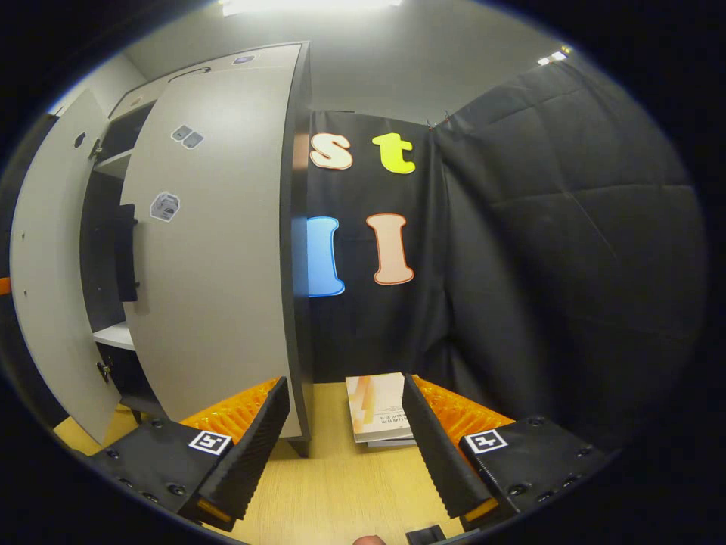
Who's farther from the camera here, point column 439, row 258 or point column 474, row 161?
Point column 439, row 258

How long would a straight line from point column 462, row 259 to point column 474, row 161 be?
17.9in

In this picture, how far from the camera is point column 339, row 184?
34.6in

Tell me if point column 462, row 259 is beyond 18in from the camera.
Yes

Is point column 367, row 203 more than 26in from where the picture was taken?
Yes

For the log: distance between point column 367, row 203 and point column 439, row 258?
15.5in

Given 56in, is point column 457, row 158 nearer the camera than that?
Yes

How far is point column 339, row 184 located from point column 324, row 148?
8.1in

